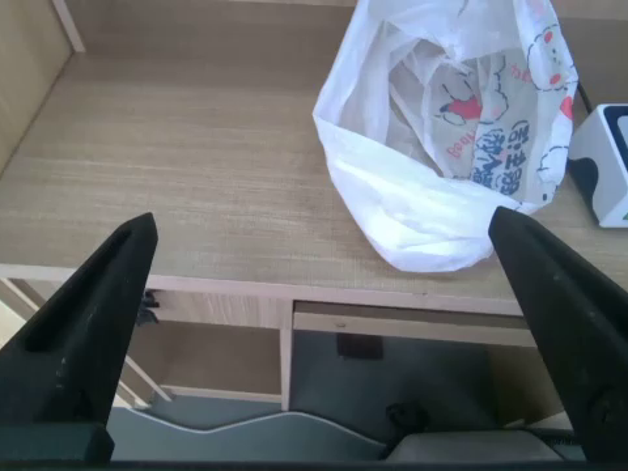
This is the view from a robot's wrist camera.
[INFO] spatial distance the surface at (463, 326) to the surface at (420, 181) (cm): 19.5
[INFO] spatial distance the surface at (623, 263) to the surface at (287, 249) (cm): 32.4
[INFO] spatial distance the surface at (554, 271) to the surface at (59, 208) (cm): 43.5
